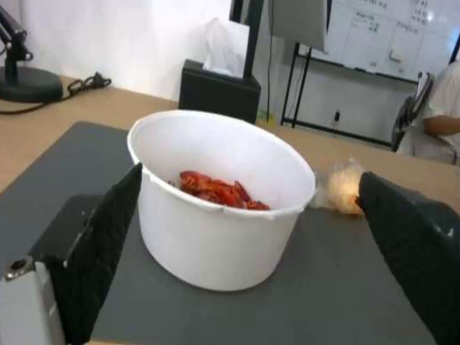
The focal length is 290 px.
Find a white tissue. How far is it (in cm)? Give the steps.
Location: (227, 36)
Edges: (206, 44), (246, 50)
Apparent size = √((246 - 206)² + (50 - 44)²) = 40 px
Physical size ≈ 10.1 cm
Depth = focal length × physical size / apparent size = 290 × 10.1 / 40 = 73.2 cm
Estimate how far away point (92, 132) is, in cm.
53.9
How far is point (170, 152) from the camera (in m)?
0.41
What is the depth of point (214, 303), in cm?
30.4
